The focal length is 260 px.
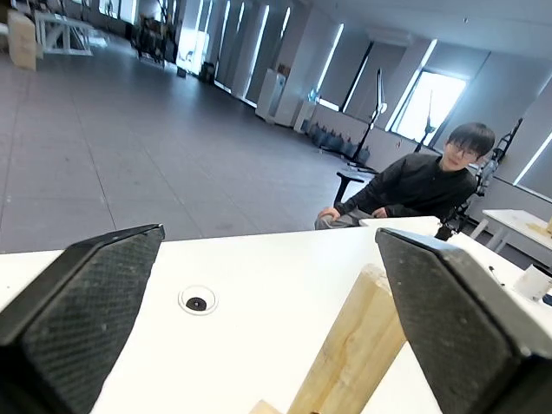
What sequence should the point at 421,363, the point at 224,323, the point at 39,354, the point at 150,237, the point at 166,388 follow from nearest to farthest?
the point at 39,354 < the point at 421,363 < the point at 150,237 < the point at 166,388 < the point at 224,323

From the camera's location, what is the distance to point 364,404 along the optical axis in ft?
0.467

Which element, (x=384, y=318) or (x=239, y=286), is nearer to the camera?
(x=384, y=318)

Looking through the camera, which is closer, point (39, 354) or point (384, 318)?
point (39, 354)

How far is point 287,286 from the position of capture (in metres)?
0.450

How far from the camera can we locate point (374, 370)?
5.26 inches

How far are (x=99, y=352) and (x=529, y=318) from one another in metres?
0.091

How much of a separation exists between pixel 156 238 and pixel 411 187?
4.603ft

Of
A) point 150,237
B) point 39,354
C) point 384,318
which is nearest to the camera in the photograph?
point 39,354

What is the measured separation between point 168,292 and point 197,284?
4.2 cm

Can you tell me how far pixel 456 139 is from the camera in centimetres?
117.8

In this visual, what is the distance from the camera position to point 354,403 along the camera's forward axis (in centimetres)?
14.1

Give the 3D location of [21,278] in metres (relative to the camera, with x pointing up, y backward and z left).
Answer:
(-0.080, -0.289, 0.287)

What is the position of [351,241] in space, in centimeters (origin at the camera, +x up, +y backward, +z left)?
(-9.4, -69.9, -20.3)

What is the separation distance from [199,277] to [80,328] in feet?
1.158

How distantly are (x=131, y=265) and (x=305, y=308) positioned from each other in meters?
0.388

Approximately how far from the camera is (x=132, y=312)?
7.6cm

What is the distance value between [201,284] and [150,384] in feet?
0.479

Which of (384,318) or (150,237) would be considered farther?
(384,318)

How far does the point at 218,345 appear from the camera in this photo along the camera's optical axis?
1.020 feet

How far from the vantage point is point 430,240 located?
0.242 feet

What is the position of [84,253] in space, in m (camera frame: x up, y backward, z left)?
(-0.011, -0.063, 0.046)

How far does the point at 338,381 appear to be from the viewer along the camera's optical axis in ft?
0.467
